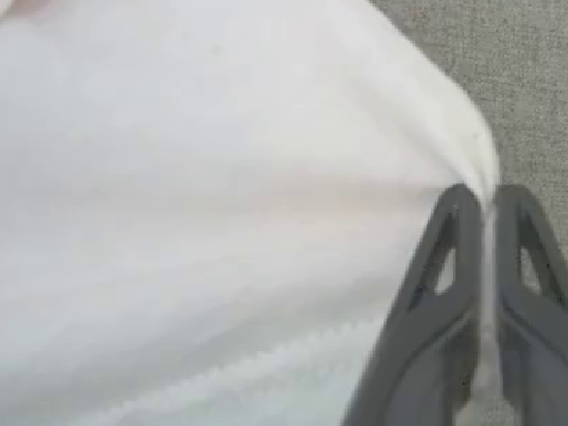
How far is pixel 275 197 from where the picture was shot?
0.441 feet

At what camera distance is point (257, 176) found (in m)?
0.135

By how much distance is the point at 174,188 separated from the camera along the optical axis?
139 millimetres

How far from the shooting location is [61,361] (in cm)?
13.6

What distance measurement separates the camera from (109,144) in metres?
0.141

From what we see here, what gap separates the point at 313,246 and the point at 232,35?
4.5 centimetres

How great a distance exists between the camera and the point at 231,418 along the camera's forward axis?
0.450ft

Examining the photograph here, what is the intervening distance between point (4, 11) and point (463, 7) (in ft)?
0.340

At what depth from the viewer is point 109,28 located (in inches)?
5.66

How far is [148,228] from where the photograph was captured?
0.460 feet

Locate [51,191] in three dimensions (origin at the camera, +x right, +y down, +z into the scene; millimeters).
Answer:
(-41, -5, 143)

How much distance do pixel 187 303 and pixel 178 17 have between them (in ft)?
0.181

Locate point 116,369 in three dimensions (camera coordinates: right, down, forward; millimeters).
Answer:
(-27, 26, 136)

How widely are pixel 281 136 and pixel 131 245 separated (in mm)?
34

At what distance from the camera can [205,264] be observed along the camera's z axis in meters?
0.135

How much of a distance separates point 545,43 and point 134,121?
0.106m

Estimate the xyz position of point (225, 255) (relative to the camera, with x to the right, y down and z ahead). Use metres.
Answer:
(-0.010, 0.007, 0.135)
